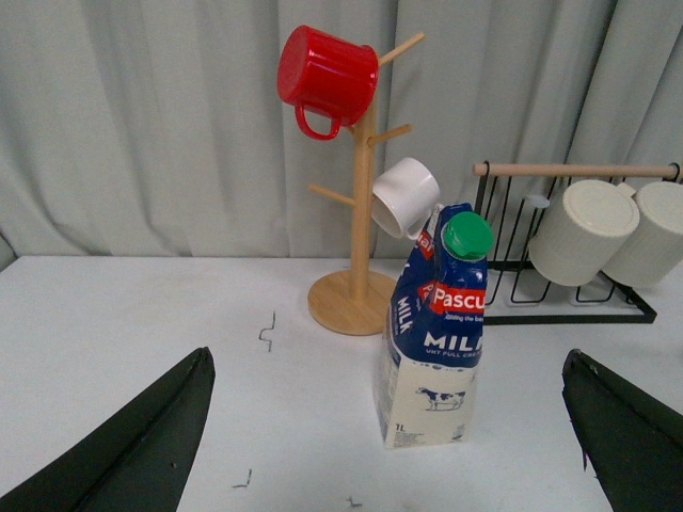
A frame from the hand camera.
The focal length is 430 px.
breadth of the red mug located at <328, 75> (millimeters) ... 89
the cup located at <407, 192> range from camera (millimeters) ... 464
